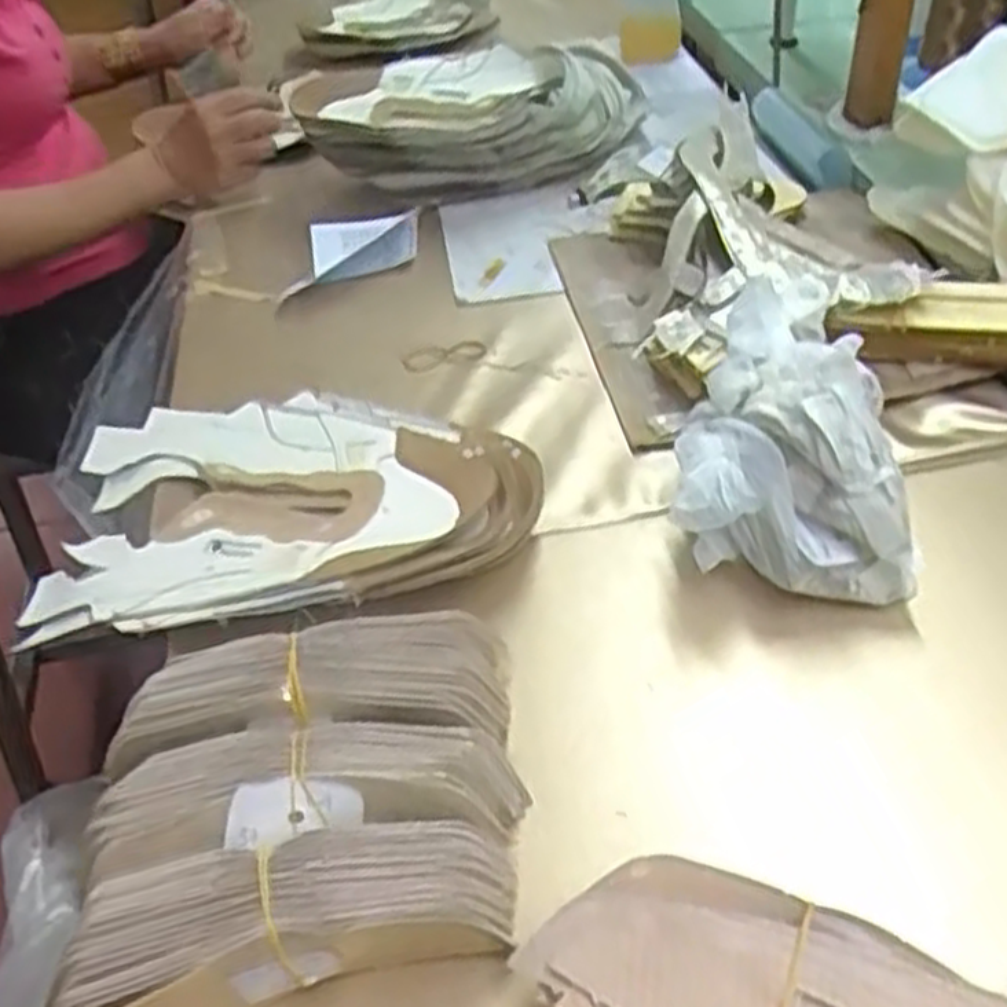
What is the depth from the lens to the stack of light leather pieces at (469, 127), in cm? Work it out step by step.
Opposite edges: (311, 147), (643, 93)
True size across the line of sight ≈ 30.7 cm
Size in pixels = √((643 − 311)² + (147 − 93)²) = 336 px
Focal length ≈ 1070 px
Distance from the camera = focal length × true size ÷ size in pixels = 1070 × 30.7 ÷ 336 = 97.8 cm
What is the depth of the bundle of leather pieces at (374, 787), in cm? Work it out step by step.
Opposite edges: (89, 823), (520, 779)
True size across the line of sight ≈ 18.1 cm
Size in pixels = √((520 − 89)² + (823 − 779)²) = 433 px
Distance from the camera = focal length × true size ÷ size in pixels = 1070 × 18.1 ÷ 433 = 44.7 cm
